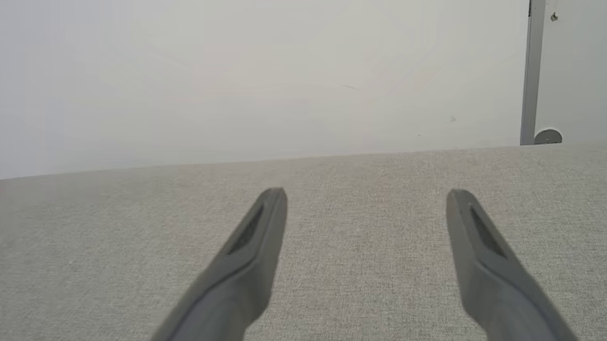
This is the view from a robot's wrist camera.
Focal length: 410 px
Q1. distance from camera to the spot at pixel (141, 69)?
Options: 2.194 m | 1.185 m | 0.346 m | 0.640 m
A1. 0.640 m

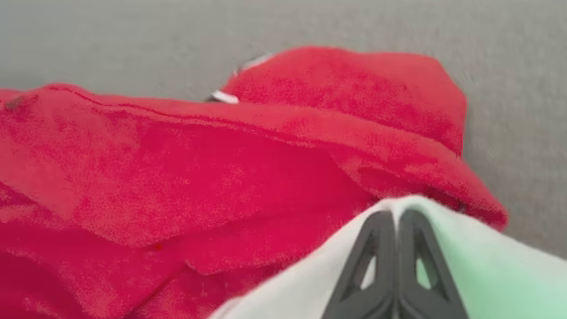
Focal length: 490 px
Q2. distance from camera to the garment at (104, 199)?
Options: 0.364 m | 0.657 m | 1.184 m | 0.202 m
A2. 0.202 m

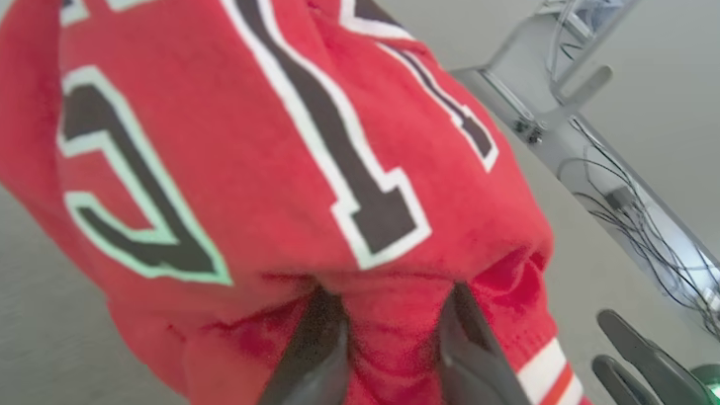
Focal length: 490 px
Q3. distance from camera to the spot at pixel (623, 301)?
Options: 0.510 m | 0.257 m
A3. 0.510 m

